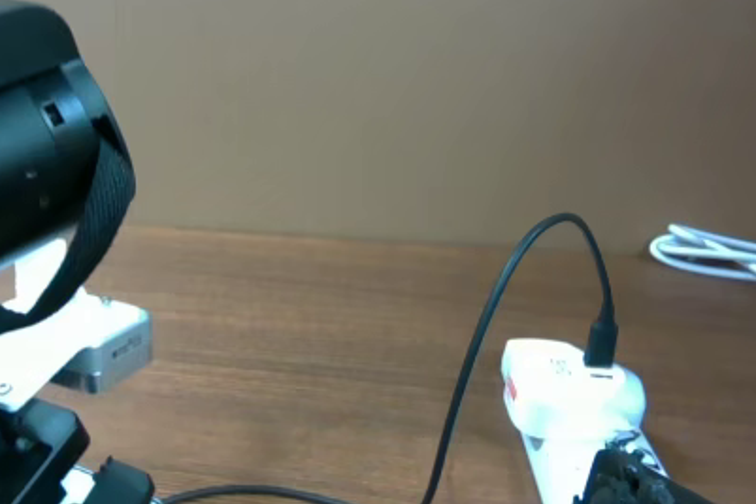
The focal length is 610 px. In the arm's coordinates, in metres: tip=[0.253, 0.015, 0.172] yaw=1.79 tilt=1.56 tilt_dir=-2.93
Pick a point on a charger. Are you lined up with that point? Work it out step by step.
Charger: pixel (575, 395)
Where the gripper would land if lowered straight down: below the picture
Gap right in the picture ≈ 0.156 m
Gap up in the picture ≈ 0.192 m
Picture right, in the arm's axes = (cos(yaw), sin(yaw)) = (cos(1.79), sin(1.79)) = (-0.217, 0.976)
Picture up, in the arm's axes = (-sin(yaw), cos(yaw)) = (-0.976, -0.217)
Move = gap right · picture right + gap up · picture up = 0.156 · (-0.217, 0.976) + 0.192 · (-0.976, -0.217) = (-0.221, 0.111) m
New position = tip + move = (0.253, 0.015) + (-0.221, 0.111) = (0.032, 0.126) m
Length of the move = √((-0.221)² + 0.111²) = 0.247 m
Lined up (within 0.02 m)? 0.247 ≥ 0.02, so no
